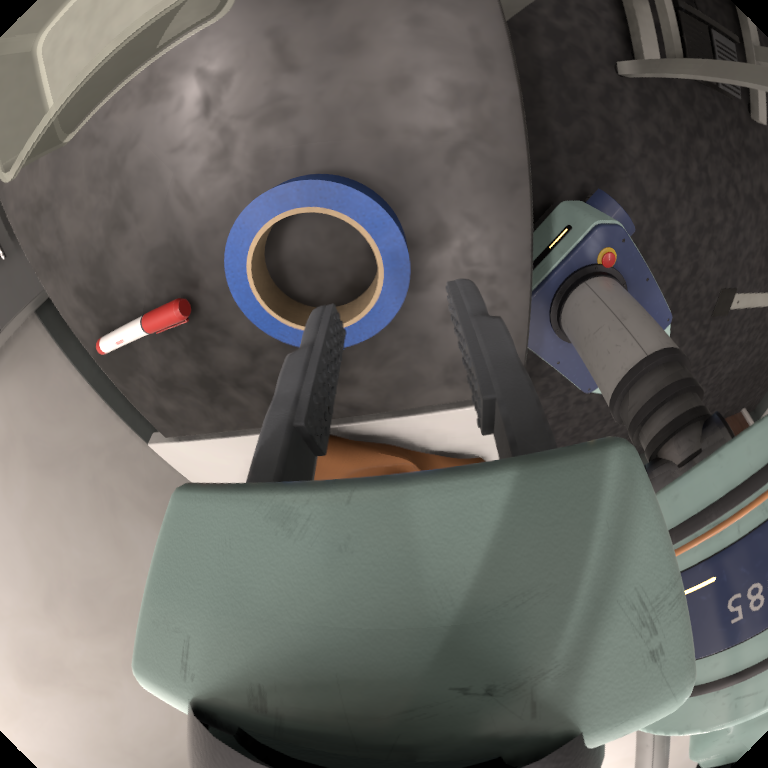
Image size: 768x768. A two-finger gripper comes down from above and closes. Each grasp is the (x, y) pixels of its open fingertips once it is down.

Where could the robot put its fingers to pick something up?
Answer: [[127, 308], [149, 340]]

